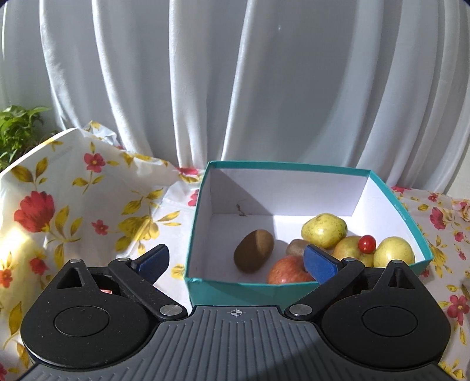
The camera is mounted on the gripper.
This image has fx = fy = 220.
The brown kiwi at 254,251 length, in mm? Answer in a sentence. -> End to end, the brown kiwi at 254,251 spans about 68 millimeters.
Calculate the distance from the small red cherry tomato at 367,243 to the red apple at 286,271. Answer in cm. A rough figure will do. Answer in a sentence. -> As the crow flies, the small red cherry tomato at 367,243 to the red apple at 286,271 is 12 centimeters.
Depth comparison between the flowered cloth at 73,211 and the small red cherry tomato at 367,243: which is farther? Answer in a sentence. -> Between the flowered cloth at 73,211 and the small red cherry tomato at 367,243, the one lying at greater depth is the flowered cloth.
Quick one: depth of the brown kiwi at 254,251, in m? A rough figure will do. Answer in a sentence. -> In this image, the depth of the brown kiwi at 254,251 is roughly 0.28 meters.
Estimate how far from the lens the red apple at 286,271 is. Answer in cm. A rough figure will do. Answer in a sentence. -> The estimated depth of the red apple at 286,271 from the camera is 23 centimeters.
